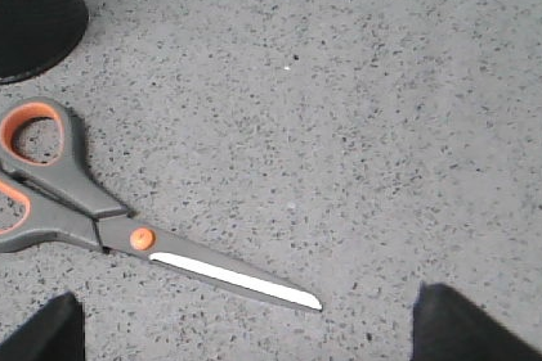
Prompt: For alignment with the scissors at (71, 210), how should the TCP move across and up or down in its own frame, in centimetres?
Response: 8.0 left; 4.6 down

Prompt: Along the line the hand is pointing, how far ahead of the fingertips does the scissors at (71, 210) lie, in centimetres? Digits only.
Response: 15.9

